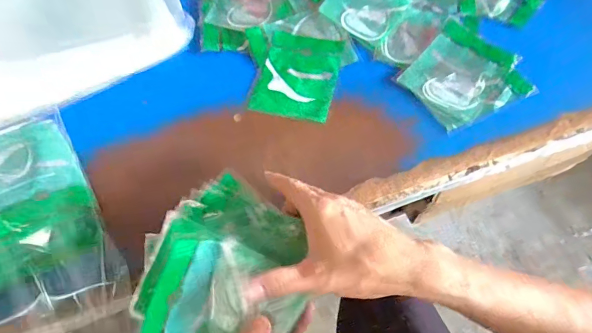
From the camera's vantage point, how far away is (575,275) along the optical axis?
1.096 meters

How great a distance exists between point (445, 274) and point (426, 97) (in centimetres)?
26.7

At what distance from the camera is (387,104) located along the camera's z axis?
1.588ft

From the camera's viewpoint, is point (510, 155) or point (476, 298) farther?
point (510, 155)

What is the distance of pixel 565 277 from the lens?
1100mm

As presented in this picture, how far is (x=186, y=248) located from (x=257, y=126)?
219mm

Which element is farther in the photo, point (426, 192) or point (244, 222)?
point (426, 192)

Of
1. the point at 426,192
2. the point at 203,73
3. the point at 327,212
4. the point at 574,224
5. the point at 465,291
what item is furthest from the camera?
the point at 574,224

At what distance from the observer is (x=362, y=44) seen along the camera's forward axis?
53.7cm

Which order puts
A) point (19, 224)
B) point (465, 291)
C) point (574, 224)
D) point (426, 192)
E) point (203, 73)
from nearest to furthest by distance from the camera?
point (465, 291), point (19, 224), point (426, 192), point (203, 73), point (574, 224)

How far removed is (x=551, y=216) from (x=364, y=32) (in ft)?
3.055

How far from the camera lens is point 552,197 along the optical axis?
3.720ft

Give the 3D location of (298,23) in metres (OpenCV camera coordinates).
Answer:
(0.003, -0.200, 0.546)

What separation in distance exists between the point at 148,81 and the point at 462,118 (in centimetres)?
40.2

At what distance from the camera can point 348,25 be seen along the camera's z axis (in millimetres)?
546

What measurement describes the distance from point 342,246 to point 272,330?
98 millimetres

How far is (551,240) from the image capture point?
1.120 meters

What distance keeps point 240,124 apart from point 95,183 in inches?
6.93

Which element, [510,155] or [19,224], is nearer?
[19,224]

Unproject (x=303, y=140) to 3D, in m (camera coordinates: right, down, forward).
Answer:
(0.009, -0.032, 0.474)

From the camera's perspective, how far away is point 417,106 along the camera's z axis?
48.2 cm

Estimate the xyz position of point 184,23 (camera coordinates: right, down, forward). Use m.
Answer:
(-0.158, -0.202, 0.554)

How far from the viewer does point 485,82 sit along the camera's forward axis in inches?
19.62
